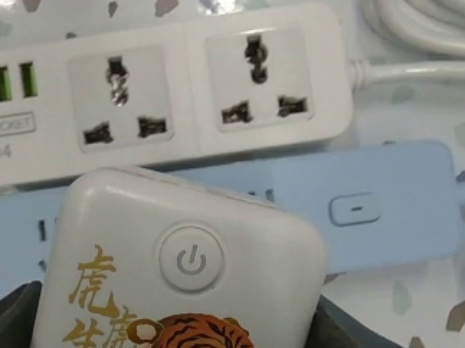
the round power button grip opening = 1.2 centimeters
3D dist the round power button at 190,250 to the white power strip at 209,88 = 10.2 centimeters
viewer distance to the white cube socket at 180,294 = 11.4 centimeters
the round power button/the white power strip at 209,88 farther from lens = the white power strip
